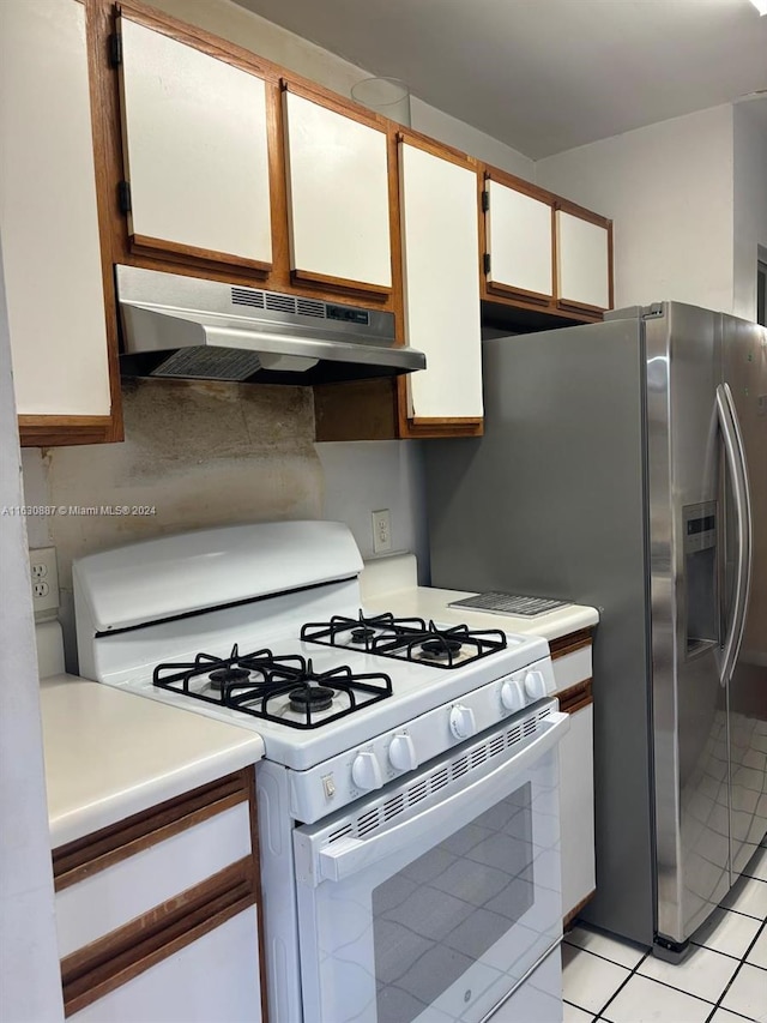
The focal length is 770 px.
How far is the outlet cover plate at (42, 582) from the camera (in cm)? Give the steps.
Endpoints: (42, 548), (48, 614)
True span ≈ 13.8 cm
Span in the image = √((48 - 42)² + (614 - 548)²) = 66 px
Depth = focal length · true span / span in the image = 770 · 13.8 / 66 = 161.0 cm
